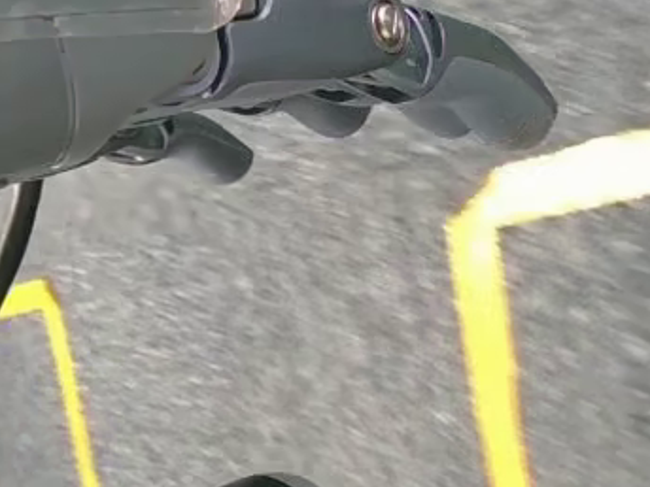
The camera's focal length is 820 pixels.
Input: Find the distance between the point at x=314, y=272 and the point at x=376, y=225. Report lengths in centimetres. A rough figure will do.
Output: 8 centimeters
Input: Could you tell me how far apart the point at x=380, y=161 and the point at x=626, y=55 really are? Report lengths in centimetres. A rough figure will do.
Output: 20 centimeters
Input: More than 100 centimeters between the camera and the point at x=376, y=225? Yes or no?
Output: no
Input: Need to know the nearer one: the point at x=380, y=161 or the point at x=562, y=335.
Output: the point at x=562, y=335
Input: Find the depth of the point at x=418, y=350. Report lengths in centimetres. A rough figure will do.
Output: 64 centimeters
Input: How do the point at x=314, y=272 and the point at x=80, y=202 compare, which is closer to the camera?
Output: the point at x=314, y=272
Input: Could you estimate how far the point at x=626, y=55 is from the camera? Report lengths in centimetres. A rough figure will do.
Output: 50 centimeters
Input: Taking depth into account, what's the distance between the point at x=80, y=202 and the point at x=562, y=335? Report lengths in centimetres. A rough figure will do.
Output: 61 centimeters
